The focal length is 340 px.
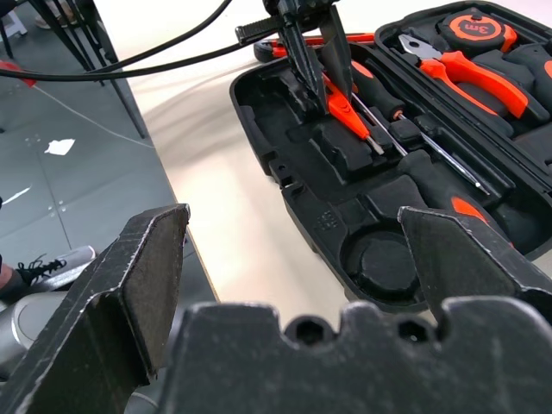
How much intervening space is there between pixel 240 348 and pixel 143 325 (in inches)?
1.11

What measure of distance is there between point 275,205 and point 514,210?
156mm

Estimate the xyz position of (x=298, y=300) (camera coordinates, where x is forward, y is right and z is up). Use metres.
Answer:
(0.209, 0.016, -0.058)

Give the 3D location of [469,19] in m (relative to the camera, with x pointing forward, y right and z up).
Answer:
(0.328, 0.191, 0.180)

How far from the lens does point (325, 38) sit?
0.938 feet

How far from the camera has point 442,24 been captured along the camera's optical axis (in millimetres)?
329

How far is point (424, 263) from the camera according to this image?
0.090 meters

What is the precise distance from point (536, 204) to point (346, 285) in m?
0.129

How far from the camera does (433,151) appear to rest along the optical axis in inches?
9.97

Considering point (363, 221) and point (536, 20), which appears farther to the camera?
point (536, 20)

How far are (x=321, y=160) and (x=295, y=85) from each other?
8.2 cm

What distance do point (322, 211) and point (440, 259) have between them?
0.140 meters

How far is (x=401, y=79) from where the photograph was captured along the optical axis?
0.935ft

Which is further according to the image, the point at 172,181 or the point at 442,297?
the point at 172,181

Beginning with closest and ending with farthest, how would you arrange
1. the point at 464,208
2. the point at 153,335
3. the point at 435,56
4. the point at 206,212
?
the point at 153,335, the point at 464,208, the point at 206,212, the point at 435,56

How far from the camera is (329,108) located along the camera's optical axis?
28.1cm

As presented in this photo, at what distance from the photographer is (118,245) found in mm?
68

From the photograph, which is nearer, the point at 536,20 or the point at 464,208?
the point at 464,208

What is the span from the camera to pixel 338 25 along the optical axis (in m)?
0.270

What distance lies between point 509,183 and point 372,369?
0.740ft

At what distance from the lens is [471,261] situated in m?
0.070

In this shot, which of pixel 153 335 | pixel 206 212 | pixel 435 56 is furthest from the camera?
pixel 435 56

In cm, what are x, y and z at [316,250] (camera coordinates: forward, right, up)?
(21.9, 2.8, -2.9)
